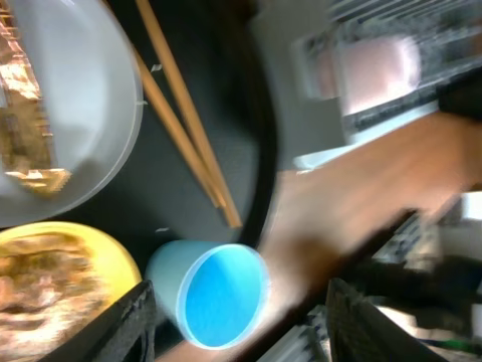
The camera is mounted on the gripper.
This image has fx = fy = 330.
Q1. If paper is unrolled rightward across the image from beyond both, which of the cup or the gold-brown wrapper vanishes under it first?
A1. the gold-brown wrapper

Q2. If the gold-brown wrapper switched sides relative to the gripper, would it end up on the camera's right?
A2. yes

Q3. Trimming the picture strip by strip from its bottom, does the cup survive longer than the gold-brown wrapper?
A3. no

